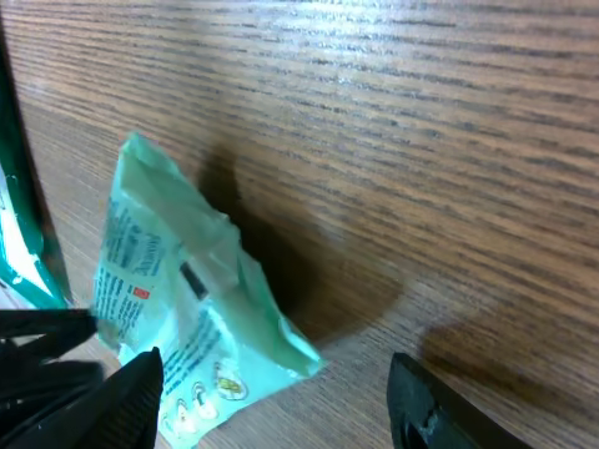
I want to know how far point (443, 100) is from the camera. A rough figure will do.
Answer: 3 inches
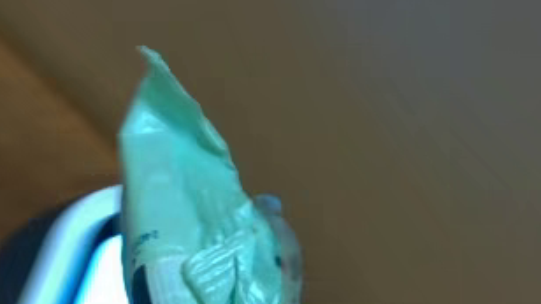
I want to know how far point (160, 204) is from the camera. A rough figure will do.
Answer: 3 inches
